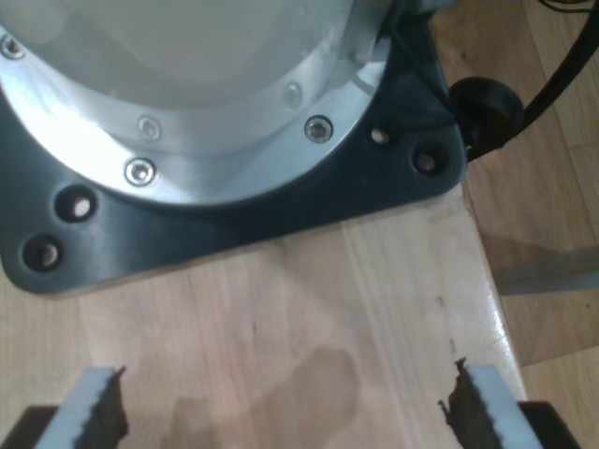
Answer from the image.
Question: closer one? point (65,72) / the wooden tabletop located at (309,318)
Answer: Point (65,72), by the look of it.

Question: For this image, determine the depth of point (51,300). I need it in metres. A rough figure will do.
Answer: 0.18 m, roughly.

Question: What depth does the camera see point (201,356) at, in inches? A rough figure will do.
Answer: Roughly 7 in from the viewpoint.

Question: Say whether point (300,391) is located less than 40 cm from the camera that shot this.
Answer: Yes.

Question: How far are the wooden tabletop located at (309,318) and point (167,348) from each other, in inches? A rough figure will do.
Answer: Approximately 2 in.

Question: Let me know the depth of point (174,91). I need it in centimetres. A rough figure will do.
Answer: Approximately 10 cm.

